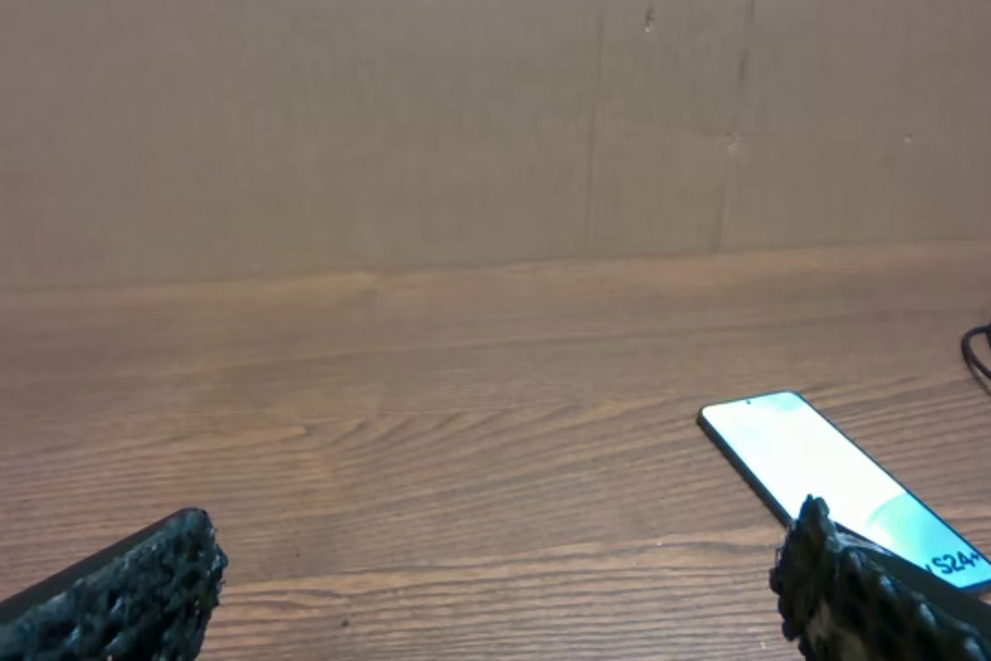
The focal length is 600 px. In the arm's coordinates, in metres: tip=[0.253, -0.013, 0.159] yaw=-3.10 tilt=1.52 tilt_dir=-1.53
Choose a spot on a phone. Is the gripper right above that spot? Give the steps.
Phone: at (791, 452)
Going straight down, the gripper lands: below the picture
Offset right in the picture ~ 0.170 m
Offset up in the picture ~ 0.209 m
Picture right, in the arm's axes = (cos(yaw), sin(yaw)) = (cos(-3.10), sin(-3.10)) = (-0.999, -0.042)
Picture up, in the arm's axes = (-sin(yaw), cos(yaw)) = (0.042, -0.999)
Move = offset right * picture right + offset up * picture up = 0.170 * (-0.999, -0.042) + 0.209 * (0.042, -0.999) = (-0.161, -0.216) m
Target = tip + move = (0.253, -0.013) + (-0.161, -0.216) = (0.092, -0.229) m
Length of the move = sqrt((-0.161)**2 + (-0.216)**2) = 0.269 m
Lined up (within 0.02 m)? 0.269 >= 0.02, so no
